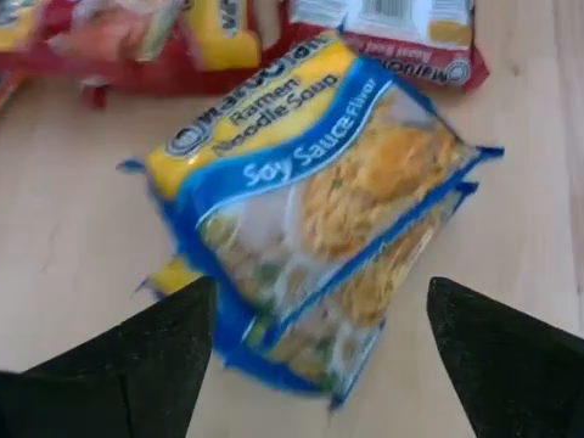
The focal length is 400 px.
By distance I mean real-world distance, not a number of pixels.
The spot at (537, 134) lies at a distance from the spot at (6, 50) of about 0.31 m.
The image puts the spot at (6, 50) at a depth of 0.18 m.
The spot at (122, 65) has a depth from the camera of 0.18 m.
